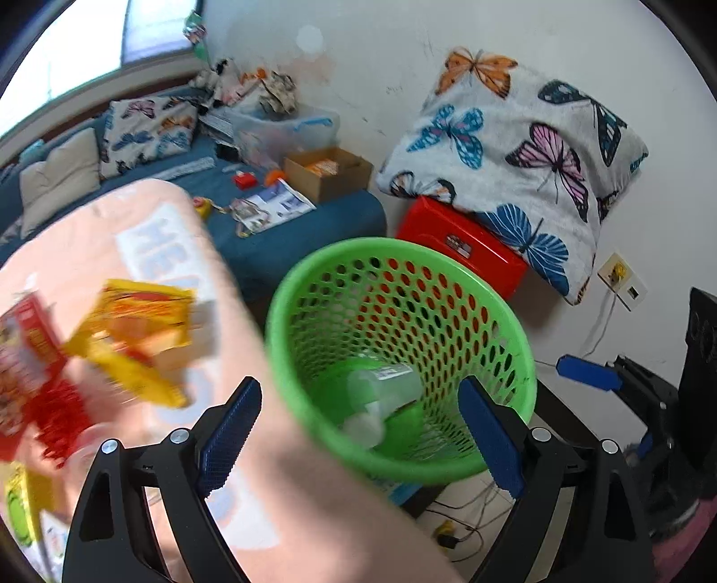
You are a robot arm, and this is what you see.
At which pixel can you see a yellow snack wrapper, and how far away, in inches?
(135, 332), 5.5 inches
